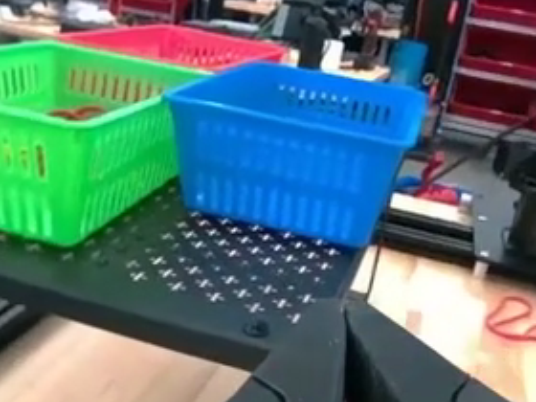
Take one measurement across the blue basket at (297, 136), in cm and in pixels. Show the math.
Actual size ≈ 9.8 cm
Opposite edges: (176, 131), (397, 170)
Size in the image = sqrt((397 - 176)^2 + (170 - 131)^2) = 224 px
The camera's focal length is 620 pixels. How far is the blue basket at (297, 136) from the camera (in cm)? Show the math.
Depth = focal length * actual size / size in the image = 620 * 9.8 / 224 = 27.1 cm
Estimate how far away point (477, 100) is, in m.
4.171
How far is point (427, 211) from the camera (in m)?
0.736
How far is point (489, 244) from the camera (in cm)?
63.0
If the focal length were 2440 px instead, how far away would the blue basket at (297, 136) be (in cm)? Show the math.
Depth = focal length * actual size / size in the image = 2440 * 9.8 / 224 = 106.8 cm
